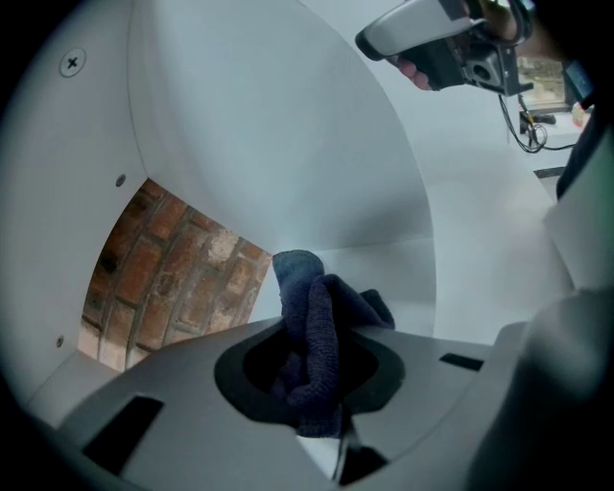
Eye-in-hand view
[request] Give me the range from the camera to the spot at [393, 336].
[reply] As far as I can tell, the spot at [393, 336] is 6 cm from the camera.
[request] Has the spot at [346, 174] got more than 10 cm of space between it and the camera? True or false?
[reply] False
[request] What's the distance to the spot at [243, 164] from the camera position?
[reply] The range from the camera to the spot at [243, 164] is 8 cm.
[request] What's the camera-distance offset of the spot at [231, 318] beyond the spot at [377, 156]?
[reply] Behind the spot at [377, 156], at a greater camera distance, sits the spot at [231, 318], by 20 cm.
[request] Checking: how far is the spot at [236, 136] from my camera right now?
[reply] The scene depth at the spot at [236, 136] is 6 cm.
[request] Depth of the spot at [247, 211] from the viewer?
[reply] The estimated depth of the spot at [247, 211] from the camera is 14 cm.
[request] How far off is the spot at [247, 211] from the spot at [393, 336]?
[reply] Measured point to point, the spot at [393, 336] and the spot at [247, 211] are 15 cm apart.
